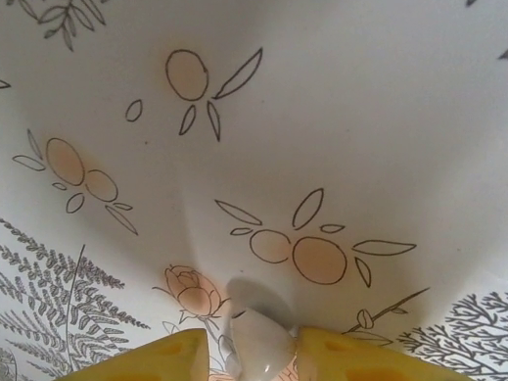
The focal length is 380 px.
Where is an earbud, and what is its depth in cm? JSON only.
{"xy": [263, 346], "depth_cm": 8.6}
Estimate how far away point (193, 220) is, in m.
0.08
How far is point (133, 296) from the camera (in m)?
0.11
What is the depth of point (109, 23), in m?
0.06
